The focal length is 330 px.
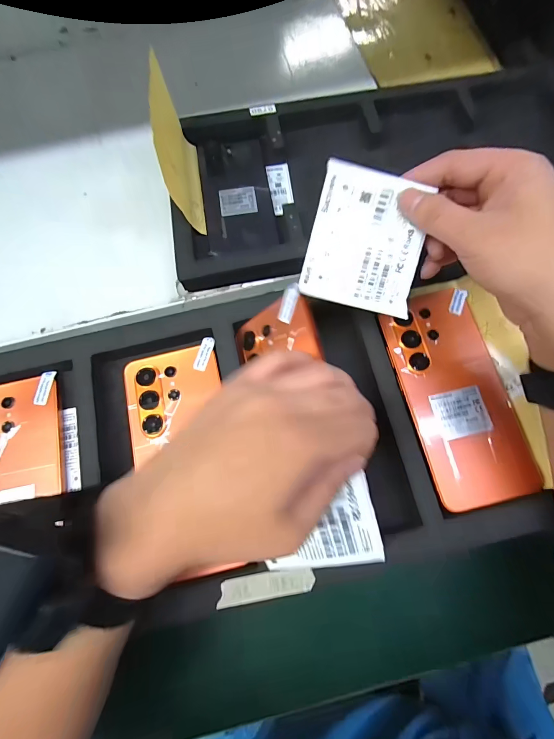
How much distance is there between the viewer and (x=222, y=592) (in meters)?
0.224

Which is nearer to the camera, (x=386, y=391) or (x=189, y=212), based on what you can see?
(x=386, y=391)

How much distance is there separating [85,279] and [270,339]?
258 mm

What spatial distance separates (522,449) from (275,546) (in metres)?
0.218

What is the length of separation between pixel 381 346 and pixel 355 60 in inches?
19.04

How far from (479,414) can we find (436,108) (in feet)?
1.291

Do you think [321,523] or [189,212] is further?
[189,212]

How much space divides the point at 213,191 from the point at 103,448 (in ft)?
0.977

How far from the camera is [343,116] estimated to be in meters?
0.407

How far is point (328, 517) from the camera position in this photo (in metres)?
0.198

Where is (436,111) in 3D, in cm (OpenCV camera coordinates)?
(19.9, -32.3, 41.8)

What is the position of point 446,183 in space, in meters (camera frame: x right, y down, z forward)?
(0.106, -0.116, 0.208)

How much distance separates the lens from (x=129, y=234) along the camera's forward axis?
39.4 cm

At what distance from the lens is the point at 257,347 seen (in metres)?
0.265

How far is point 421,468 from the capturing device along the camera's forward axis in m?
0.244

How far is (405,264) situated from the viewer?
0.222 meters

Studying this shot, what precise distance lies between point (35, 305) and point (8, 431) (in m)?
0.169

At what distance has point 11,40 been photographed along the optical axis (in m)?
0.501

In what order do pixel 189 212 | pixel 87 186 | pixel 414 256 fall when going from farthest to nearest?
pixel 87 186
pixel 189 212
pixel 414 256

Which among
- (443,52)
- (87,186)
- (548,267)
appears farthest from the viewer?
(443,52)

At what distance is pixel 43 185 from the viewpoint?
1.365 feet

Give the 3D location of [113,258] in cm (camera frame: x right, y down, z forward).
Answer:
(-18.9, -12.8, 38.6)

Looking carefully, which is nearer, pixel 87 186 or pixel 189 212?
pixel 189 212
